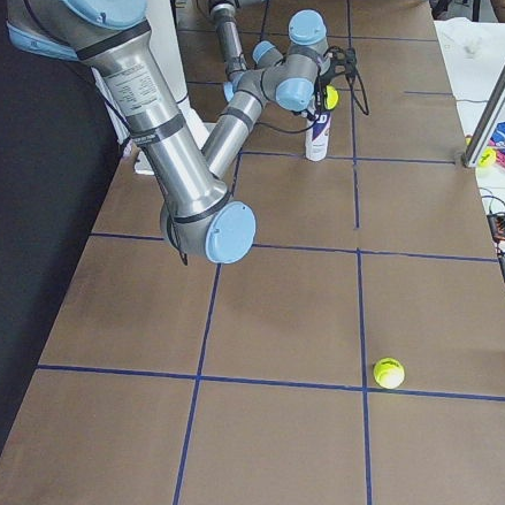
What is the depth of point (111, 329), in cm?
109.3
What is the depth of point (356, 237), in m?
1.266
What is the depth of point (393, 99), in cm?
166.1
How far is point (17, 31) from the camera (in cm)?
63.7
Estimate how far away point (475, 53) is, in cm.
204.1
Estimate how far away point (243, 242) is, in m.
0.806
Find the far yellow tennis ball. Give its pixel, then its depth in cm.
(389, 373), 97.0 cm
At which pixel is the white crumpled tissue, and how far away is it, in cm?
(472, 45), 203.4 cm
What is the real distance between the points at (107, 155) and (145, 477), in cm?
114.6
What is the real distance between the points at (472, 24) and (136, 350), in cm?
227.4
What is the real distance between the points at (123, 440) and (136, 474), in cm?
8.0
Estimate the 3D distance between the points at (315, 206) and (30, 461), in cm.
98.3
